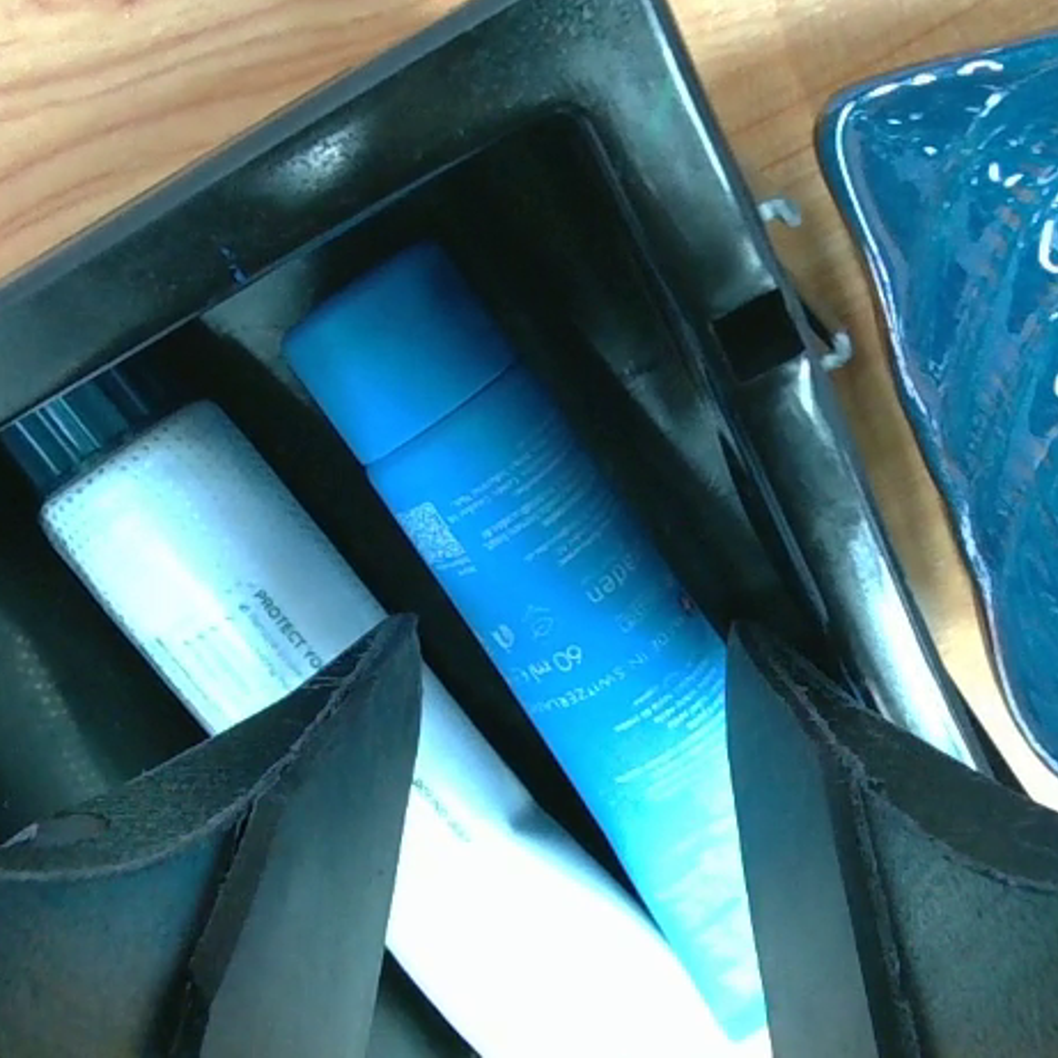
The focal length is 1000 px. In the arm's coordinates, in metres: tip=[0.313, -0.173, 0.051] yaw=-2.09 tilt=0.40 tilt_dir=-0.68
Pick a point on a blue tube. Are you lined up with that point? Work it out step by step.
Blue tube: pixel (572, 600)
Going straight down, the gripper lands at: (570, 632)
Error right in the picture ≈ 0.000 m
Error up in the picture ≈ 0.006 m
Picture right, in the arm's axes = (cos(yaw), sin(yaw)) = (cos(-2.09), sin(-2.09)) = (-0.496, -0.868)
Picture up, in the arm's axes = (-sin(yaw), cos(yaw)) = (0.868, -0.496)
Move = error right × picture right + error up × picture up = 0.000 × (-0.496, -0.868) + 0.006 × (0.868, -0.496) = (0.005, -0.003) m
Goal = tip + move = (0.313, -0.173) + (0.005, -0.003) = (0.318, -0.176) m
Length of the move = √(0.005² + (-0.003)²) = 0.006 m
Lined up (within 0.02 m)? 0.006 < 0.02, so yes
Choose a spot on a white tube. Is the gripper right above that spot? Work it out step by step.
White tube: pixel (524, 942)
Going straight down, the gripper lands at: (570, 632)
Error right in the picture ≈ -0.007 m
Error up in the picture ≈ -0.062 m
Picture right, in the arm's axes = (cos(yaw), sin(yaw)) = (cos(-2.09), sin(-2.09)) = (-0.496, -0.868)
Picture up, in the arm's axes = (-sin(yaw), cos(yaw)) = (0.868, -0.496)
Move = error right × picture right + error up × picture up = -0.007 × (-0.496, -0.868) + (-0.062) × (0.868, -0.496) = (-0.050, 0.037) m
Goal = tip + move = (0.313, -0.173) + (-0.050, 0.037) = (0.263, -0.136) m
Length of the move = √((-0.050)² + 0.037²) = 0.062 m
Lined up (within 0.02 m)? 0.062 ≥ 0.02, so no
